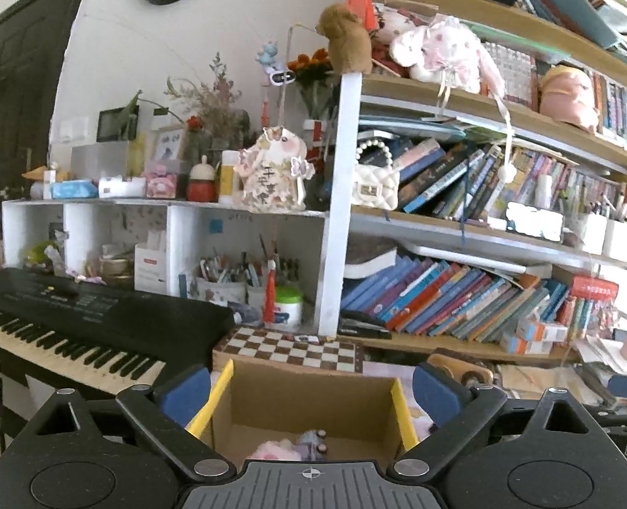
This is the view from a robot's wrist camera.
Measure how much further back the surface at (x=371, y=440) is relative to the surface at (x=193, y=501). Roughly is fine. Approximately 411 millimeters.
Measure how much further back the surface at (x=399, y=207) is relative to the surface at (x=524, y=456). Roughly is fine. Approximately 689 millimeters.
Measure how much further back the surface at (x=245, y=65) is relative to the surface at (x=442, y=284). Roughly is fine. Approximately 140 millimeters.
